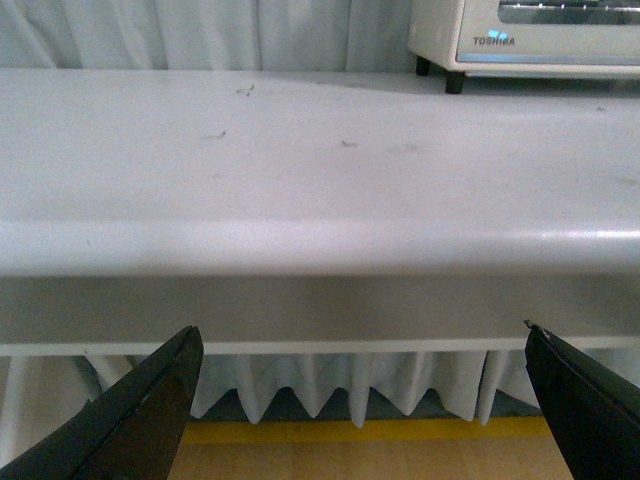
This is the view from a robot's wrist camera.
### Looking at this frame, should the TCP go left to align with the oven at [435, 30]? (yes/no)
No

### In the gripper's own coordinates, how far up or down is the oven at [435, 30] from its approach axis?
Up 56 millimetres

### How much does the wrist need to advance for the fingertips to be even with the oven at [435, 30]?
426 millimetres

